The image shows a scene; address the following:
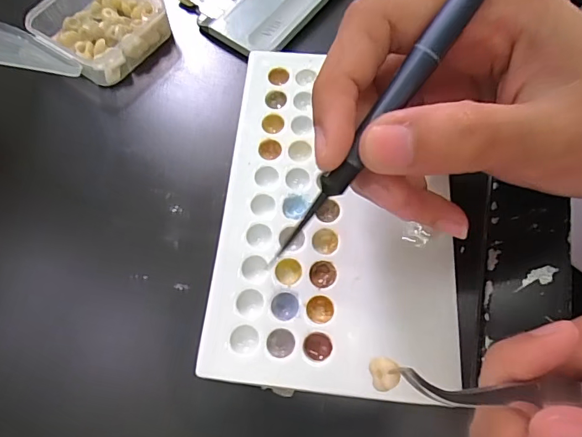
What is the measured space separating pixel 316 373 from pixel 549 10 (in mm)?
134

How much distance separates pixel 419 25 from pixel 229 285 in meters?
0.110

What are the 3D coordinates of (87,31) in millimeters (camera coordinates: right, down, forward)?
(-106, -97, 229)

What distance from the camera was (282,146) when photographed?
196mm

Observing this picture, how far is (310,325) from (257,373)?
0.026 m

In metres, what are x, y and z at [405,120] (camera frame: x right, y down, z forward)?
(0.031, -0.026, 0.117)

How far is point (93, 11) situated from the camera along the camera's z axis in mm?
236

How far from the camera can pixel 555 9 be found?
12.4 centimetres

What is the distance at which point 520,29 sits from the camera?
0.408 ft

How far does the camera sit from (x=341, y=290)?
0.168 metres

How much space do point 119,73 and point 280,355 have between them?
0.529 ft

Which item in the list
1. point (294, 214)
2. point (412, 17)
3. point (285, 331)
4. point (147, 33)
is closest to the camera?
point (412, 17)

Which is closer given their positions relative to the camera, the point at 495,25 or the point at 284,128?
the point at 495,25

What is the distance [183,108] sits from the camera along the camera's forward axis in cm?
58.7

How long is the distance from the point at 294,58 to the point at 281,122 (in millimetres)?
36

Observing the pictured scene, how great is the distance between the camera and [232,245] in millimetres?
175

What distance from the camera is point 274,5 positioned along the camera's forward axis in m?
0.233

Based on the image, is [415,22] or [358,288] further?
[358,288]

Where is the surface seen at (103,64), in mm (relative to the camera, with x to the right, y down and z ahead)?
(-93, -76, 218)

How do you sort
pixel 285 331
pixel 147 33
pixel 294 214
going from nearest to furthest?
pixel 285 331, pixel 294 214, pixel 147 33

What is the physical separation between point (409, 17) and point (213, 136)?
524mm

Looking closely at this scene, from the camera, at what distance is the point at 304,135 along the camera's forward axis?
0.199m

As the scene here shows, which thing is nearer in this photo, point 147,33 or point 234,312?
point 234,312
